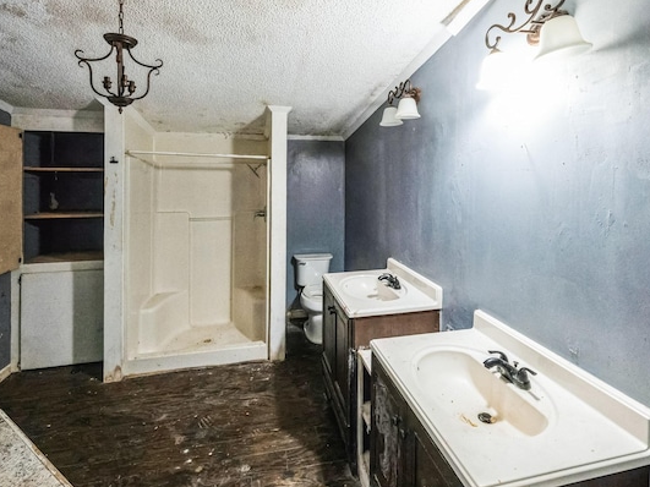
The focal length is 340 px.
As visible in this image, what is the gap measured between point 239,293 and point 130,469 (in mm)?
1864

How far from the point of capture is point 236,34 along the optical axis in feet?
5.24

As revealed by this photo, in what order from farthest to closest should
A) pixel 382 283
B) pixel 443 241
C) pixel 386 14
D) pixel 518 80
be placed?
pixel 382 283
pixel 443 241
pixel 386 14
pixel 518 80

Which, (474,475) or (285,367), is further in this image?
(285,367)

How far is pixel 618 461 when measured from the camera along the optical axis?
30.1 inches

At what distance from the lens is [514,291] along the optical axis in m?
1.26

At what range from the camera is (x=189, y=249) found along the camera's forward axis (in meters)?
3.55

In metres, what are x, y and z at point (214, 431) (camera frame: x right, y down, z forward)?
(-0.65, 1.12, 2.05)

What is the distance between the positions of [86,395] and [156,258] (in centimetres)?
136

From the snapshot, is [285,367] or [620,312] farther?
[285,367]

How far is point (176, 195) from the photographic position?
3.50 meters

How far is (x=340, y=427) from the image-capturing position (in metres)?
1.89

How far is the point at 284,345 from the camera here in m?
2.94

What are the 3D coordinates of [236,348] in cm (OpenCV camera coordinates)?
(-74, 88, 289)

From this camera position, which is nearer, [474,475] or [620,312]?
[474,475]

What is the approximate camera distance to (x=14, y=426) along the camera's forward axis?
911mm

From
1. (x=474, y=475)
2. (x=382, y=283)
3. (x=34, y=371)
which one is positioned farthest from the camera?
(x=34, y=371)

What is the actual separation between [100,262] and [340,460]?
2.36 m

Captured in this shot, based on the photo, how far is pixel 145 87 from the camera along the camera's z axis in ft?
7.30

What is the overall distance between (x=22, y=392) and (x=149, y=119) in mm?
2309

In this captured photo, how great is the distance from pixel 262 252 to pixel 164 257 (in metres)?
1.09

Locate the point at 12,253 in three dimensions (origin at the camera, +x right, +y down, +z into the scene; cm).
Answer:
(-227, 7, 252)

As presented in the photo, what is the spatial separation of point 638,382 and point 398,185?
1.66 meters
